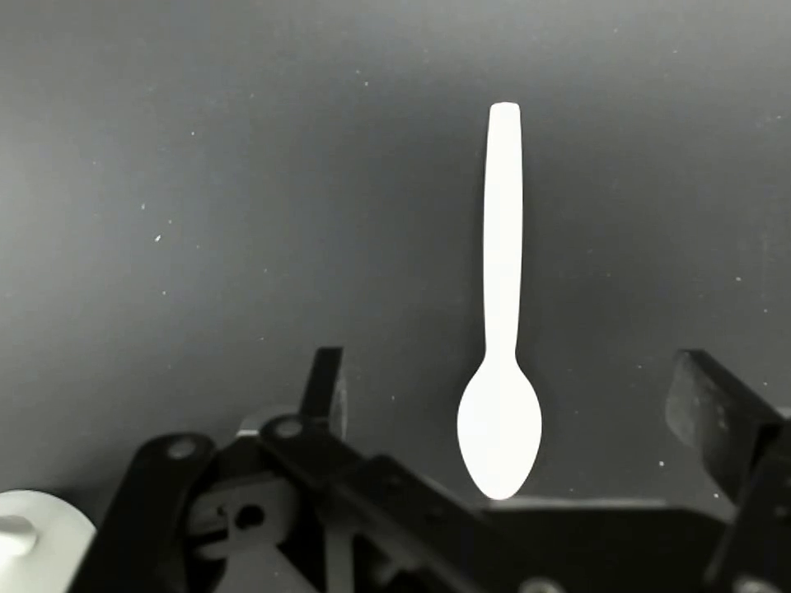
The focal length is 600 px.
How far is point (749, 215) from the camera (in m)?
0.213
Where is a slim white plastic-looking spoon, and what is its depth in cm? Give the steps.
Location: (498, 413)
Edges: (499, 104), (499, 498)
Span in the image = 498 - 104 = 394 px
Real span ≈ 14.5 cm
Depth = focal length * real span / span in the image = 600 * 14.5 / 394 = 22.1 cm
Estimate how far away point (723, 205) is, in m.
0.213
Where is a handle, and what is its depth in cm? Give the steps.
Location: (503, 194)
Edges: (500, 353), (504, 103)
Span in the image = sqrt((504 - 500)^2 + (353 - 103)^2) = 250 px
Real span ≈ 9.0 cm
Depth = focal length * real span / span in the image = 600 * 9.0 / 250 = 21.6 cm
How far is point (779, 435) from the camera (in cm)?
11.5
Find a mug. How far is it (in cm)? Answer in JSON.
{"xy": [4, 546], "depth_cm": 21.5}
